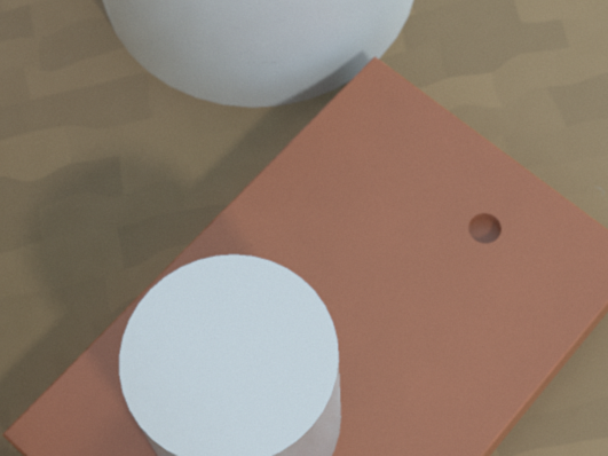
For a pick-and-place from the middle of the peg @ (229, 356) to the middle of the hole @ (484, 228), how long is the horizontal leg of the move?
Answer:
approximately 6.6 cm
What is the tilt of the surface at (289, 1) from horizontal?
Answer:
approximately 90 degrees
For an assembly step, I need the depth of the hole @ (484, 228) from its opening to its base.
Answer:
approximately 0.4 cm
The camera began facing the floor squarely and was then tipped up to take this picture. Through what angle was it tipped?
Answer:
approximately 23 degrees
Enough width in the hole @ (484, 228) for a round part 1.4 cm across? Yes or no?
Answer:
no
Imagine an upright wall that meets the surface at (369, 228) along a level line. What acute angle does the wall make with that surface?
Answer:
approximately 90 degrees
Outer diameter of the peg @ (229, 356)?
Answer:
approximately 3.9 cm
